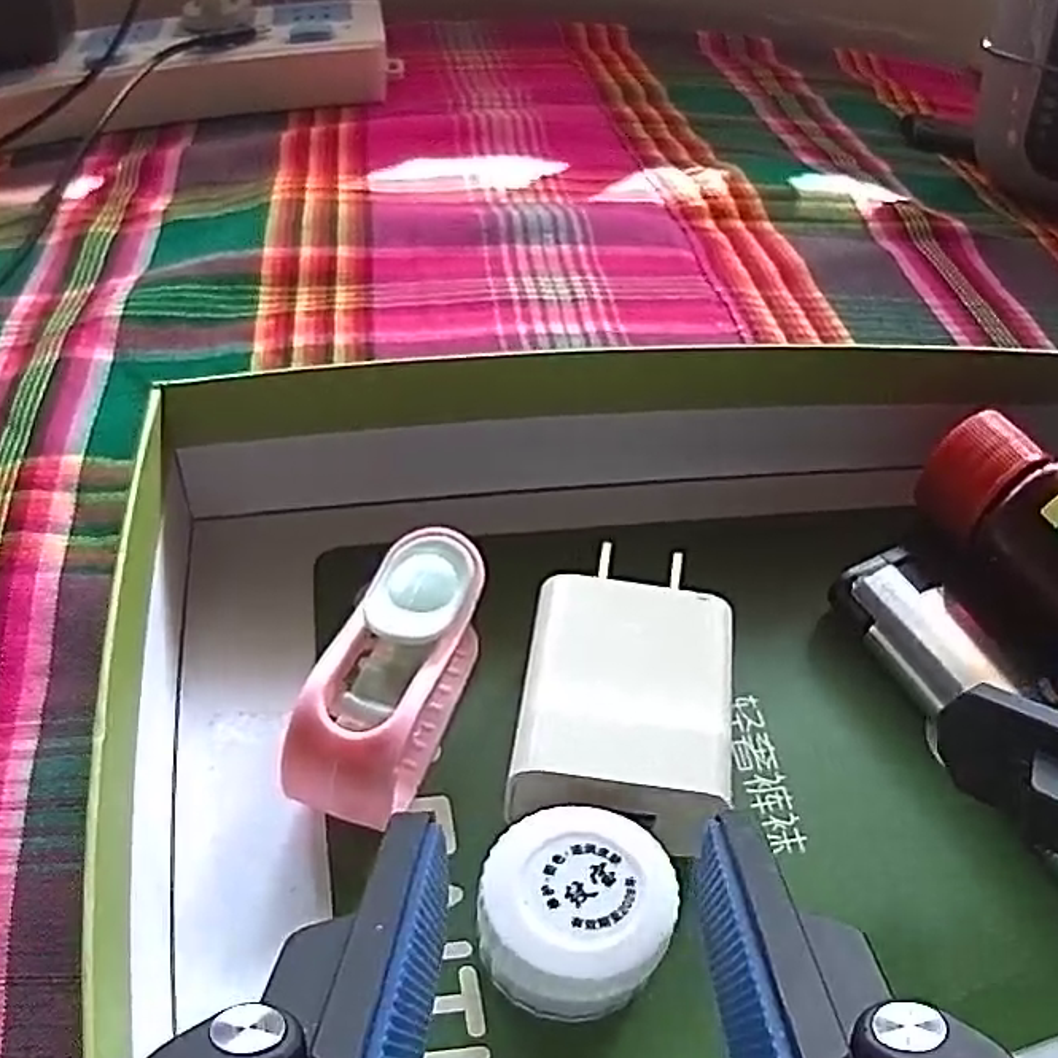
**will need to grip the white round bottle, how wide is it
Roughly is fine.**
Roughly 26 millimeters

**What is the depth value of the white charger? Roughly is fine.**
Roughly 146 millimeters

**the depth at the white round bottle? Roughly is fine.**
Roughly 123 millimeters

